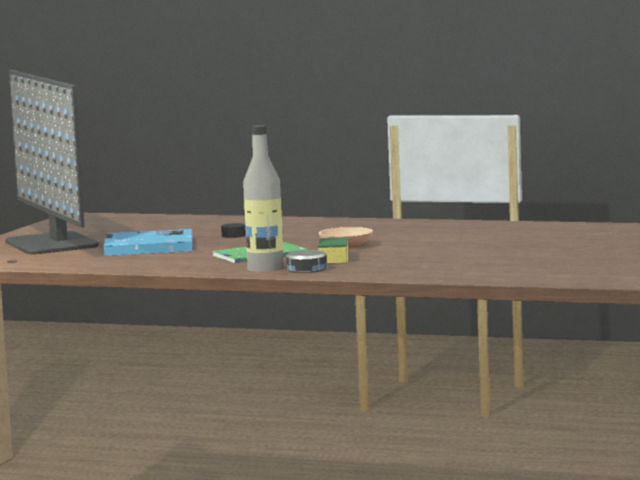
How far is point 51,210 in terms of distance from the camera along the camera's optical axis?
5056 mm

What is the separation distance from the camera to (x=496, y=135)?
685.4 cm

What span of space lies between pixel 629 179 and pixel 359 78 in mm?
1000

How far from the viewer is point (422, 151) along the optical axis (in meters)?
6.95

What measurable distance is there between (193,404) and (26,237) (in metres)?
1.86

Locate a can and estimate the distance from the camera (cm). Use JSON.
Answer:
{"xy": [306, 261], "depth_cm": 459.8}

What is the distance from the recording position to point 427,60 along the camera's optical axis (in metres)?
7.61

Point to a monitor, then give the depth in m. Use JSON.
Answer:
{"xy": [48, 161], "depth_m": 5.035}

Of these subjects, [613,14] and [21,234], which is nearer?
[21,234]

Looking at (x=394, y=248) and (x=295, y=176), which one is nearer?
(x=394, y=248)

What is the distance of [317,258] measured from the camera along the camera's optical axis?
15.103ft

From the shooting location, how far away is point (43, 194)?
5101 millimetres

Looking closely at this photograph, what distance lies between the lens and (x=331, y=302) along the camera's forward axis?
788.3 cm

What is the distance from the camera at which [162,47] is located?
7.94m

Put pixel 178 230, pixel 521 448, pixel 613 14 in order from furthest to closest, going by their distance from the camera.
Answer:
pixel 613 14
pixel 521 448
pixel 178 230

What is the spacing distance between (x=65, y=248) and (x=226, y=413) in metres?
1.88

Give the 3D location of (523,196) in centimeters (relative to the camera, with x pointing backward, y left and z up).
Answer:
(-757.2, -69.1, 14.8)

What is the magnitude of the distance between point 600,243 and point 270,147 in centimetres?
317.4

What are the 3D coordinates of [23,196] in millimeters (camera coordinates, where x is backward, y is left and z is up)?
(-5258, 699, 103)
